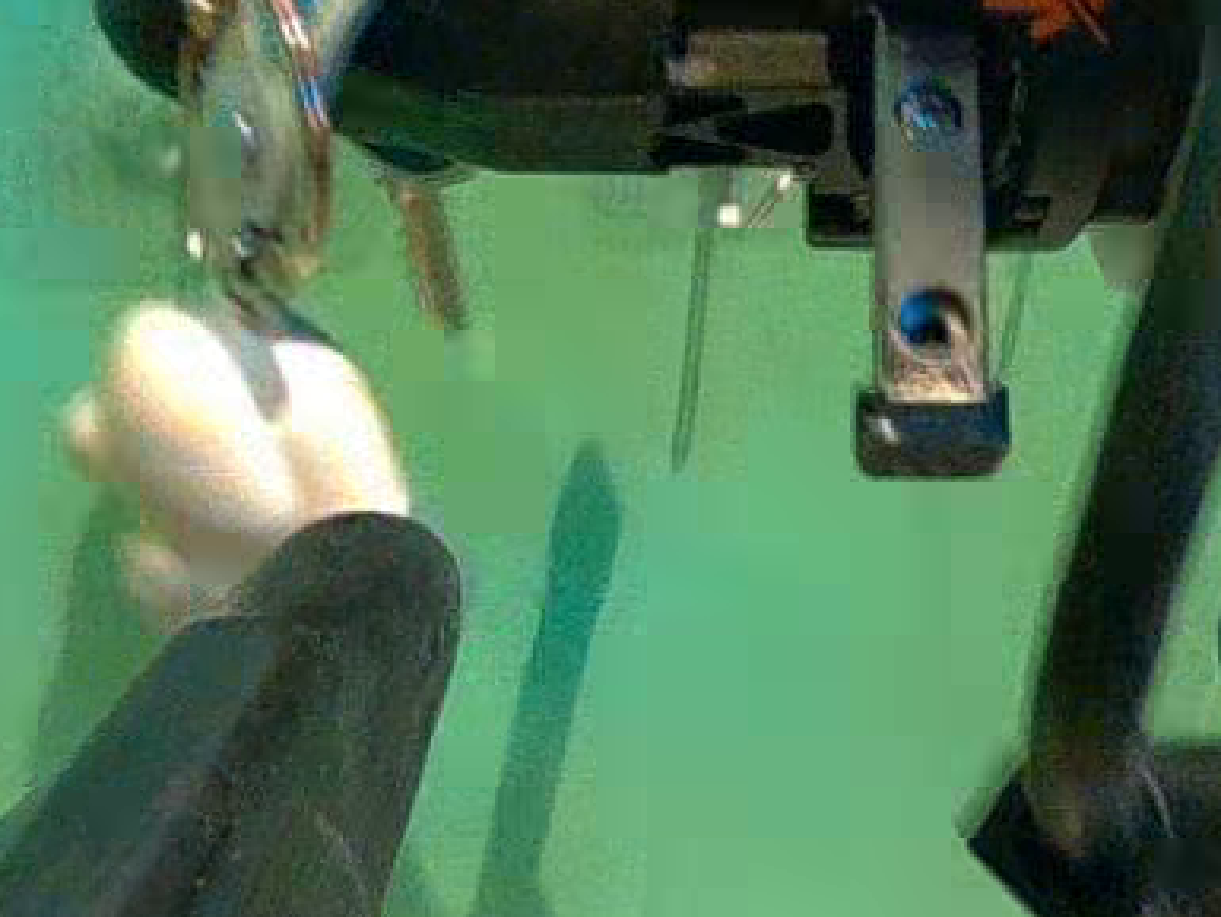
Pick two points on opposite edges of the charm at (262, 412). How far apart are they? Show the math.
True size ≈ 2.8 cm
Edges: (115, 486), (357, 366)
Size in the image = √((357 - 115)² + (486 - 366)²) = 270 px
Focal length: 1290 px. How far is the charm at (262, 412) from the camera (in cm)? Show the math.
Distance = focal length · true size / size in the image = 1290 · 2.8 / 270 = 13.4 cm
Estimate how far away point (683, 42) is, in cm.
12.6
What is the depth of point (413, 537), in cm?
9.6
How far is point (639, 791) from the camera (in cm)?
30.9
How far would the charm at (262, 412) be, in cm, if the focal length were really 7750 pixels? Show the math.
Distance = focal length · true size / size in the image = 7750 · 2.8 / 270 = 80.4 cm
